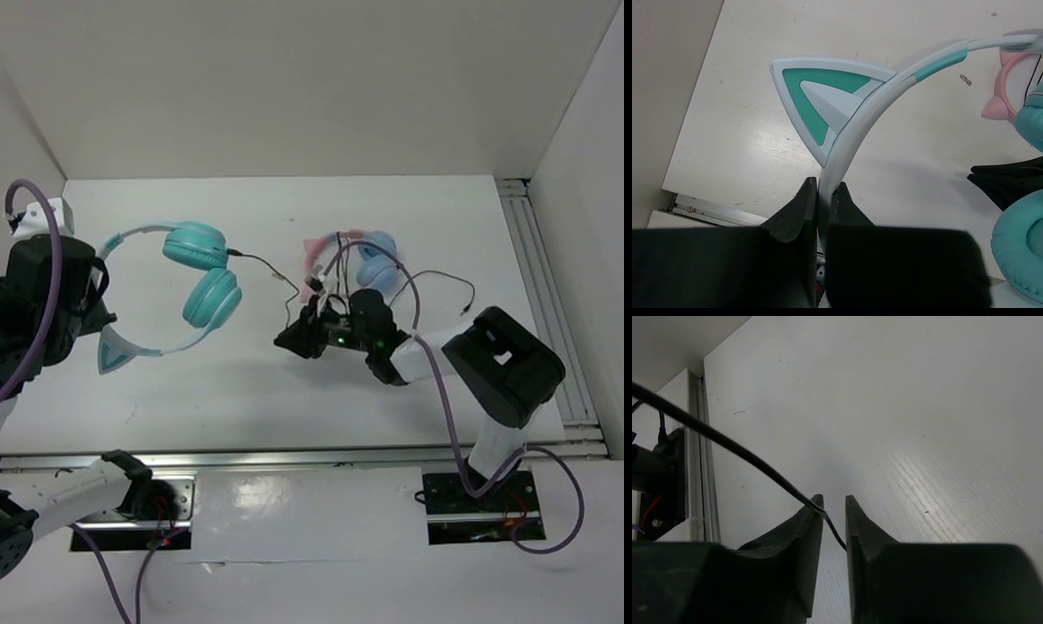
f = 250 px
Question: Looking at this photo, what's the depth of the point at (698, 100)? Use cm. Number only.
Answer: 50.7

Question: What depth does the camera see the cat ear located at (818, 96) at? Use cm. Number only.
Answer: 11.1

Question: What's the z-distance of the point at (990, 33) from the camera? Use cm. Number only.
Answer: 54.7

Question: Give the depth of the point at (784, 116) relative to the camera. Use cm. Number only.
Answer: 51.2

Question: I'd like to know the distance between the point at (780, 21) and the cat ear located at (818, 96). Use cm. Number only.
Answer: 50.6

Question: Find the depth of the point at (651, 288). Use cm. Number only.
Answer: 3.0

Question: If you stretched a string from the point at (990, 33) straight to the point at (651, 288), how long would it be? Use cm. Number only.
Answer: 69.0

